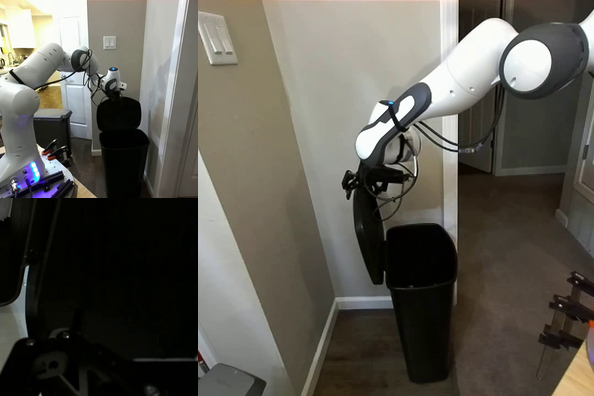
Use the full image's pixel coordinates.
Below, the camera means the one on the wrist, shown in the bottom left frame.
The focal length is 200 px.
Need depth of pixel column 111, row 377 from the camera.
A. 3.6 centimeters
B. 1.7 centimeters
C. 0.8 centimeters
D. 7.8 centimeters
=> D. 7.8 centimeters
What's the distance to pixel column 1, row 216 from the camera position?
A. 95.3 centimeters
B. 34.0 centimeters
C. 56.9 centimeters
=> C. 56.9 centimeters
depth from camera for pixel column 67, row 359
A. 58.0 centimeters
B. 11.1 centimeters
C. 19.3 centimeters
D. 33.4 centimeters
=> B. 11.1 centimeters
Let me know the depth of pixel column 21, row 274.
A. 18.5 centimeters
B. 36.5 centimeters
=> B. 36.5 centimeters
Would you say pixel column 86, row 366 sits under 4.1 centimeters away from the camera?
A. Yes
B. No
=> B. No
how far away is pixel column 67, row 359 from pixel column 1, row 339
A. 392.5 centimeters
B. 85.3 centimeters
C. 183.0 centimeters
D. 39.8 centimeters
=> D. 39.8 centimeters
